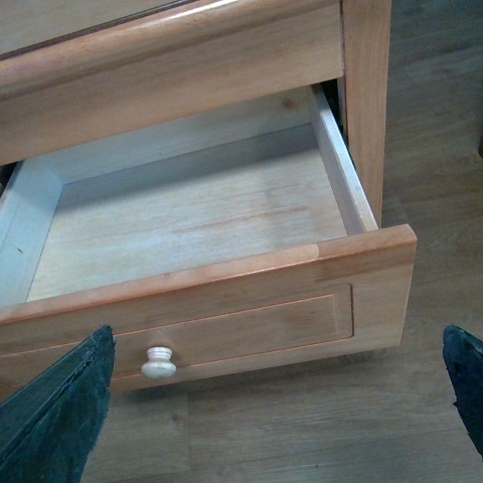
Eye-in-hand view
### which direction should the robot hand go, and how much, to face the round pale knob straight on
left 6.6 cm; down 14.3 cm

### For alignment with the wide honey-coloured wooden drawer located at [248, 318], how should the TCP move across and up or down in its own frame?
left 0.2 cm; down 10.8 cm

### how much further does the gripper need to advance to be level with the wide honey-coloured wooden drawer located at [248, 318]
13.4 cm

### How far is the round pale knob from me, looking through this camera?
28.3 cm

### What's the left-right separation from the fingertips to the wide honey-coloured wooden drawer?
left 0.2 cm

